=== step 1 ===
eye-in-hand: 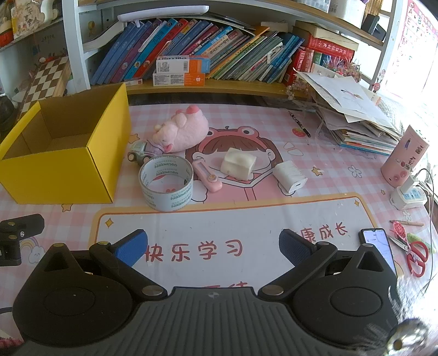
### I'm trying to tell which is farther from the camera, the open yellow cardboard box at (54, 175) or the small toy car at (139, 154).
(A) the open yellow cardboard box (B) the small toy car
B

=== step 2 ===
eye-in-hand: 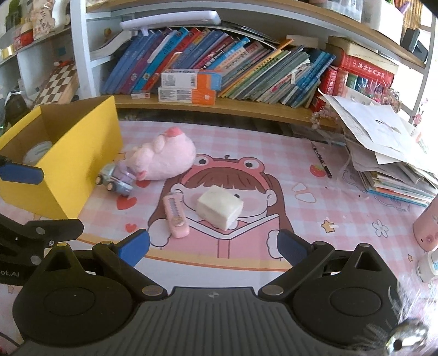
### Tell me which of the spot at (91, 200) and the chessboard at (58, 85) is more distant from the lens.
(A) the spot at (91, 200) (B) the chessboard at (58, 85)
B

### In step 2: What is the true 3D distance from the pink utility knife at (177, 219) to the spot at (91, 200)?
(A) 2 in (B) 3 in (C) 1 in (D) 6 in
D

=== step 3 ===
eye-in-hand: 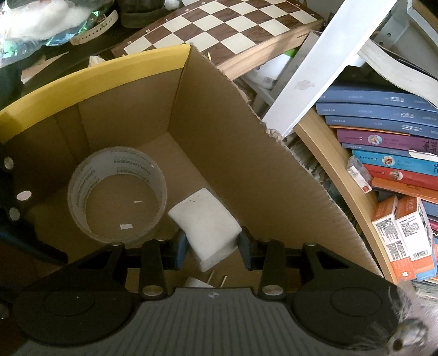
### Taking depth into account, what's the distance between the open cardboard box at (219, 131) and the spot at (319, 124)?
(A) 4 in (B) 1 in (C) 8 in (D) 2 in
C

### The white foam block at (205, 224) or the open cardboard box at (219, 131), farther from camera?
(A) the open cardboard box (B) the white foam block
A

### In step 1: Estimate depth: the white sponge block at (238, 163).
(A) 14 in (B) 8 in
A

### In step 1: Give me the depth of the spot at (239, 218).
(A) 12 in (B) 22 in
A

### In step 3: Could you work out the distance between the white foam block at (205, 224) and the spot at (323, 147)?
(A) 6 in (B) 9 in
B

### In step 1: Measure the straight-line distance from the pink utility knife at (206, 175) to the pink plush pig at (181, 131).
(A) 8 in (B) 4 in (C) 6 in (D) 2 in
B

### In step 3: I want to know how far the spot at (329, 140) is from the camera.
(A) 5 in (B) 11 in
B

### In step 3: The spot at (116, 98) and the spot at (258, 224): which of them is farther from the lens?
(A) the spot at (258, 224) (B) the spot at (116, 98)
A

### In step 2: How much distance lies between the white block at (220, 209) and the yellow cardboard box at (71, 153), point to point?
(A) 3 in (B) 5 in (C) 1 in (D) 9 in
D

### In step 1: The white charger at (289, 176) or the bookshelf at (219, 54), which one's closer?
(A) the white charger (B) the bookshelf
A

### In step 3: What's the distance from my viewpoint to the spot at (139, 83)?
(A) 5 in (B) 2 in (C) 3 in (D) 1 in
A

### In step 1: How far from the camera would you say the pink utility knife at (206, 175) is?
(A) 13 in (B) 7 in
A

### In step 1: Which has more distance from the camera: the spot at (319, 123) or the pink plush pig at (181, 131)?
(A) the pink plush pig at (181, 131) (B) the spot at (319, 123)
B

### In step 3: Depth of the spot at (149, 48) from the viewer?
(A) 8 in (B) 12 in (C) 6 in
A

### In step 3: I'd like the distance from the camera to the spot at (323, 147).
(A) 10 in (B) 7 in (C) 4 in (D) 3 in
A

